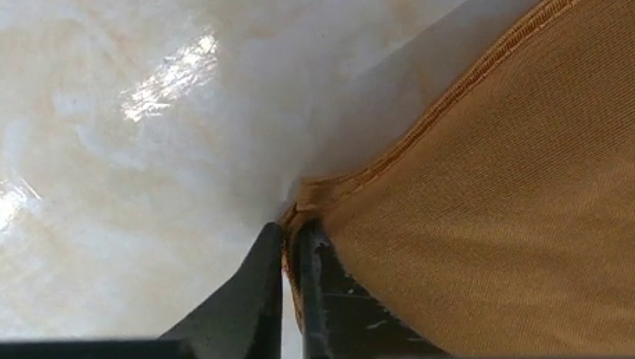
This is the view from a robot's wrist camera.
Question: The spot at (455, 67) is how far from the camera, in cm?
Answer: 13.1 cm

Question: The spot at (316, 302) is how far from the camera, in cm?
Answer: 9.5 cm

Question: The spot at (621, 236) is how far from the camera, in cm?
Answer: 15.1 cm

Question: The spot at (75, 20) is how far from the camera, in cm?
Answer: 12.5 cm

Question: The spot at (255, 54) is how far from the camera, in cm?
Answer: 13.0 cm

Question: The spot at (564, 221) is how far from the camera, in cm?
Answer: 14.9 cm

